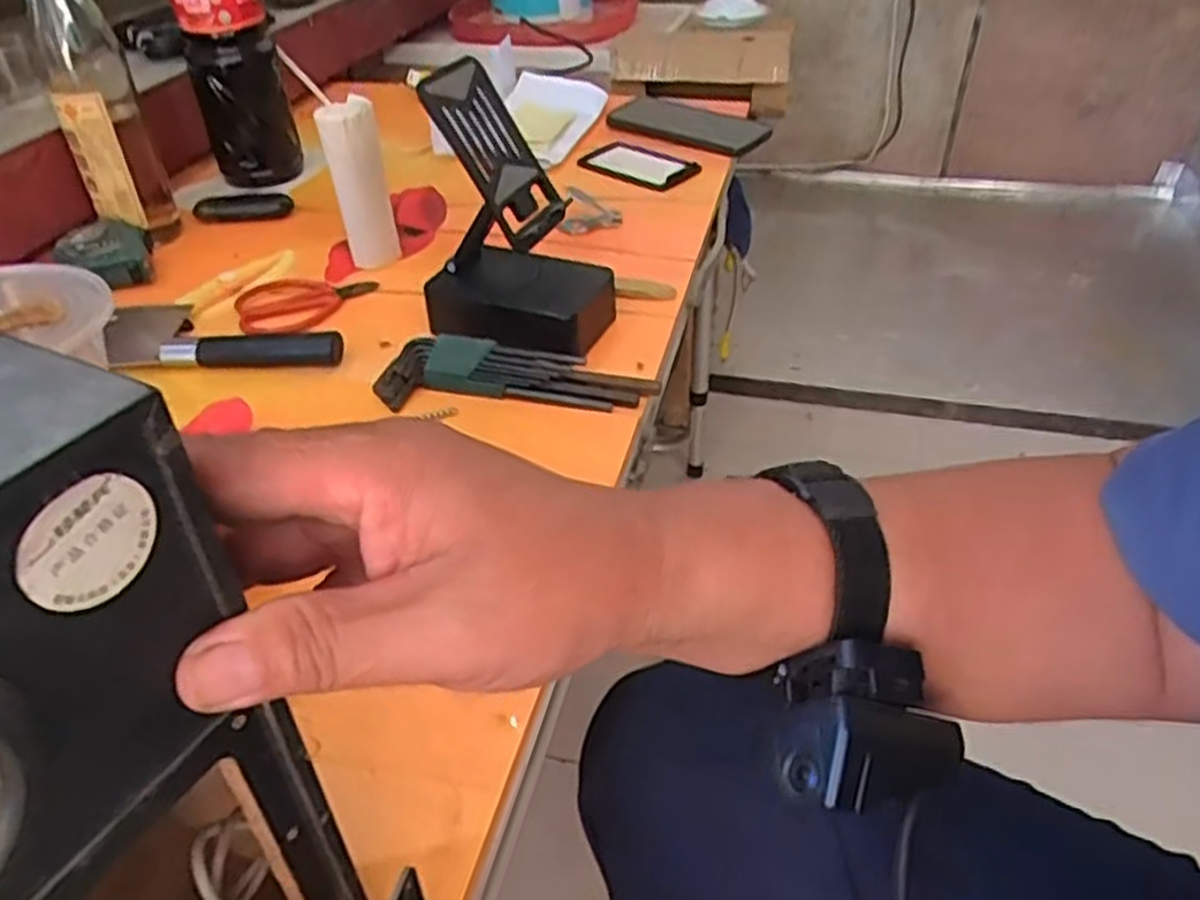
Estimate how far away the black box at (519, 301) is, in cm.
61.1
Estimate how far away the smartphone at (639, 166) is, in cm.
84.3
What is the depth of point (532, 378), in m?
0.542
